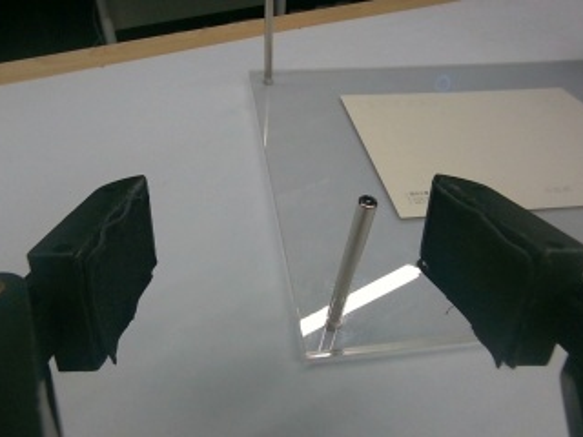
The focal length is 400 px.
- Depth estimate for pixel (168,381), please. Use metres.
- approx. 0.144 m
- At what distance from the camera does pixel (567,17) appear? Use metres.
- approx. 0.481 m
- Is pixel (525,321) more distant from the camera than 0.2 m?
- no
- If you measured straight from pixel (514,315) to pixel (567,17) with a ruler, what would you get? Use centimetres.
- approx. 54.9 cm
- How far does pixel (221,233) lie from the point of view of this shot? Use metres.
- approx. 0.199 m
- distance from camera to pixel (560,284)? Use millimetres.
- approx. 75 mm
